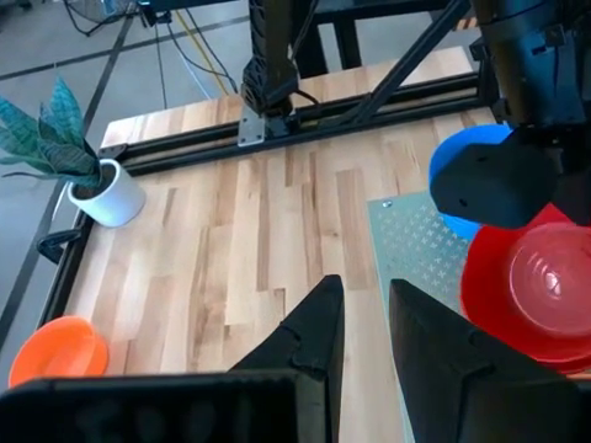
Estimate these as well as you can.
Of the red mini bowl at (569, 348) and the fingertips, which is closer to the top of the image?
The fingertips.
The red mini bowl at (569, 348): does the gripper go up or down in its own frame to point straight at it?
Down.
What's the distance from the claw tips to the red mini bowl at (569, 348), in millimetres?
244 millimetres.
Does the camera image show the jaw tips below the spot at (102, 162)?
Yes.
